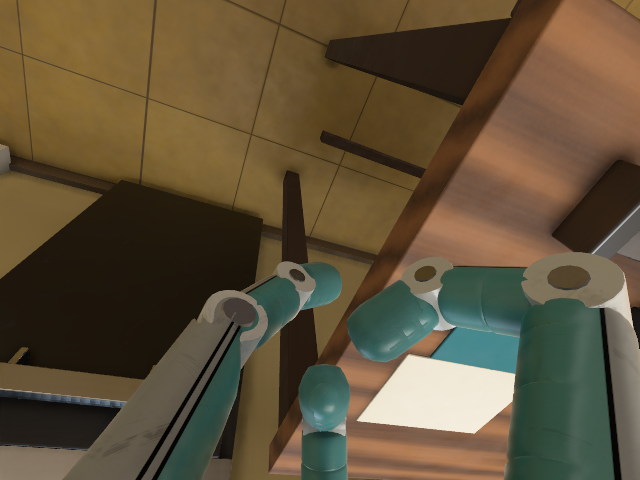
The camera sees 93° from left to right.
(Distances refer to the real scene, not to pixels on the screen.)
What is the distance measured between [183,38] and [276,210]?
55.6 centimetres

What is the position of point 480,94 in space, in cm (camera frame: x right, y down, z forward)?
(8.4, -7.6, 15.9)

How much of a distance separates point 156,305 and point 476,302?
664 mm

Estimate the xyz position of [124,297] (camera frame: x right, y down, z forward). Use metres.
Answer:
(-0.388, 0.114, 0.604)

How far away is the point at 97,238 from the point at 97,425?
0.443 meters

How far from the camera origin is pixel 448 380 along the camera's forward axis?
264 mm

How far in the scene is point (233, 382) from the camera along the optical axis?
0.067 metres

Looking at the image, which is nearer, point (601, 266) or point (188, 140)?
point (601, 266)

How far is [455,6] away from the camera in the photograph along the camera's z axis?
822 millimetres

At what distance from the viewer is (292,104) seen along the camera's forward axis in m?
0.915

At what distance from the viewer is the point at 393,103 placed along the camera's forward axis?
3.084 ft

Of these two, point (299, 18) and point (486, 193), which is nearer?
point (486, 193)

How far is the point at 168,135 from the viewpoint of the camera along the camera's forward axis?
0.928 m

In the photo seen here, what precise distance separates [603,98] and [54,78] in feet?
3.776

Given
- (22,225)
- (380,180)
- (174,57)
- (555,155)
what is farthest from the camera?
(380,180)

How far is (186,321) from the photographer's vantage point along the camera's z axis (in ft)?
2.003

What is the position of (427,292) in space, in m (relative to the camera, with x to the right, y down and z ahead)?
(0.030, 0.015, 0.085)

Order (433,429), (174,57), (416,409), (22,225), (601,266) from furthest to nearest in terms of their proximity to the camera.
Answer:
1. (174,57)
2. (22,225)
3. (433,429)
4. (416,409)
5. (601,266)

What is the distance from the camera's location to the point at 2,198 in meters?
0.791

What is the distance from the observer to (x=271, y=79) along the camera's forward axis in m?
0.874

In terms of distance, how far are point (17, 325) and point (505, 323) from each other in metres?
0.685

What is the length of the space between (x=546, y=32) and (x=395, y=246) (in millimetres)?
126

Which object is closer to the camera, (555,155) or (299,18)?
(555,155)
